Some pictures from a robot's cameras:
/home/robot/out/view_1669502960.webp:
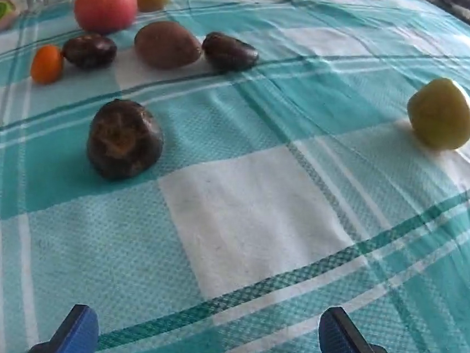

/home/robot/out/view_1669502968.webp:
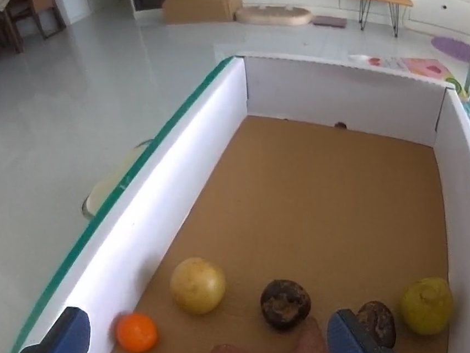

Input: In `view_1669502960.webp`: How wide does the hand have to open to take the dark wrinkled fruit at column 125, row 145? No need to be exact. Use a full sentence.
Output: A grasp on the dark wrinkled fruit at column 125, row 145 requires a jaw opening of about 41mm.
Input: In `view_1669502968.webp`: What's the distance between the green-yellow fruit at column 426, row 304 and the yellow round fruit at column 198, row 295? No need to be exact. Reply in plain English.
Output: Straight-line distance, the green-yellow fruit at column 426, row 304 to the yellow round fruit at column 198, row 295: 186mm.
